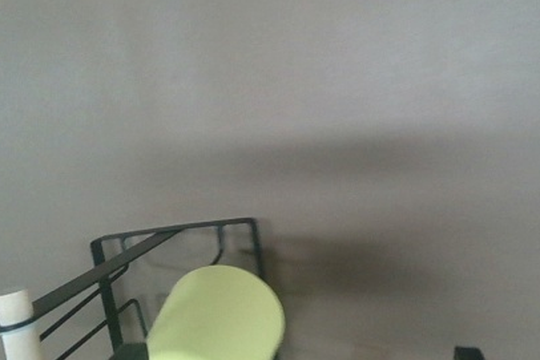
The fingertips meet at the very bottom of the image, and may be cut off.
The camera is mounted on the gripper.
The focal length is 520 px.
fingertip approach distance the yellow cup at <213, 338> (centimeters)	9
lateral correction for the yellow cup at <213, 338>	left
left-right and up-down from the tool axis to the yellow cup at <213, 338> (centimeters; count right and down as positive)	[-5, 4]
